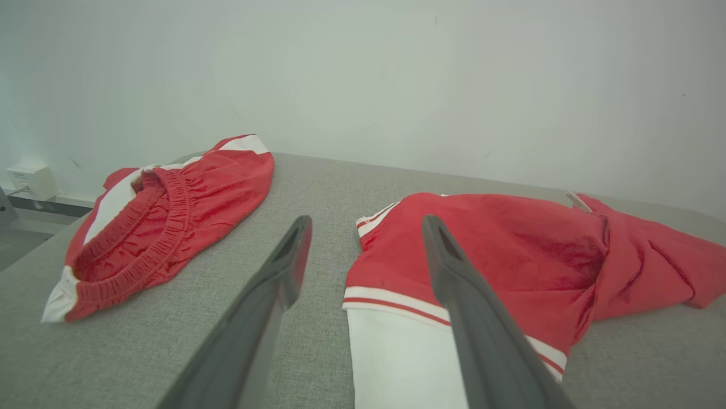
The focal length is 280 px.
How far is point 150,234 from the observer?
239 millimetres

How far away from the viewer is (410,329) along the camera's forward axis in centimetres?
20.6

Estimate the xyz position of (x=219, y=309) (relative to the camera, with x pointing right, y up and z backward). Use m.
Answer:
(-0.109, -0.069, -0.204)

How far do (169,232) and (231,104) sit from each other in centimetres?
45.3

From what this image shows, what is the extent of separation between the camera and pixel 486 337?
66 millimetres

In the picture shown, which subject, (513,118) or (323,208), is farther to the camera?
(513,118)

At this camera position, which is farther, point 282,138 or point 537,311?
point 282,138

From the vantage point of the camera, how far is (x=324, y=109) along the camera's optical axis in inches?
23.14

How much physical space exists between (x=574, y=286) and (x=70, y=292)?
0.39 m

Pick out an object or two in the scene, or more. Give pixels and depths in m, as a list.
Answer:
- garment (510, 250): 0.249 m

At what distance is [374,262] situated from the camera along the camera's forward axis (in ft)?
0.76

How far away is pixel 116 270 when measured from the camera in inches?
8.18

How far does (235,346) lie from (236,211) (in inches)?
9.84

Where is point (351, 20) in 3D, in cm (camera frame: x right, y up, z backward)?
(-2.2, 37.2, -50.3)

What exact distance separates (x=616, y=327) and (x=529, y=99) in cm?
49.3

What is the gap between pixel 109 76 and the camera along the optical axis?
1.854ft

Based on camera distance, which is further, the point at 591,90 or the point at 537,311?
the point at 591,90

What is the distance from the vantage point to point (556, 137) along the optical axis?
0.59m
